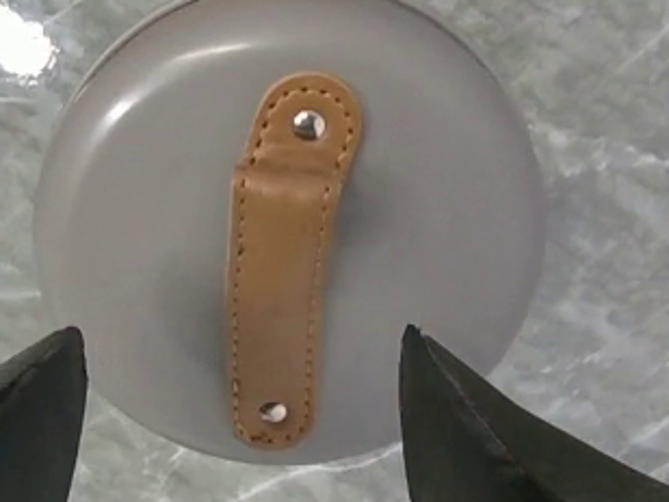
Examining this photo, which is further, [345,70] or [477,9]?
[477,9]

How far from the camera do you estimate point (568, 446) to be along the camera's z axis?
3.76 inches

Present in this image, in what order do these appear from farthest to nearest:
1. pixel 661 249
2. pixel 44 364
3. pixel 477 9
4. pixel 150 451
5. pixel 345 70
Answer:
pixel 150 451 > pixel 661 249 > pixel 477 9 > pixel 345 70 > pixel 44 364

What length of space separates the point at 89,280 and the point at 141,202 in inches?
0.82

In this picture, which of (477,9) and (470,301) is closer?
(470,301)

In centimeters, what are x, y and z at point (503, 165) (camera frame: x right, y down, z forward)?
(3.2, -1.7, 16.8)

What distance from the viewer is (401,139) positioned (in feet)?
0.53

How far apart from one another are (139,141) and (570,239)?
23.0 centimetres

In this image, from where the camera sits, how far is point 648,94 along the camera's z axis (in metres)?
0.33

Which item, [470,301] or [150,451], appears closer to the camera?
[470,301]

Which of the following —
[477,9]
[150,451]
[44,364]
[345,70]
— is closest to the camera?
[44,364]

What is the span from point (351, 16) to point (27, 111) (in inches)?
8.18

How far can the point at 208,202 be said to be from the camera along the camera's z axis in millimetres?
163

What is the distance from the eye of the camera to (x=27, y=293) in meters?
0.35

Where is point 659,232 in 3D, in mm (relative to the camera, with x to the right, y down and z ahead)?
(128, -7, 349)

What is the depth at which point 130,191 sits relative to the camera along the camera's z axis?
0.16m

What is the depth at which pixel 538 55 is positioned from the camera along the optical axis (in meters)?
0.32

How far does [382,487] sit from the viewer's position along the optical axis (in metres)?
0.39

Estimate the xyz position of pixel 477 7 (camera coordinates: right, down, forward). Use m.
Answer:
(0.052, -0.090, 0.317)

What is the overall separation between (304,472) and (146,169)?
0.25 m

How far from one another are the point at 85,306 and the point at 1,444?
0.242 feet

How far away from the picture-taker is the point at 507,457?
9.0 centimetres
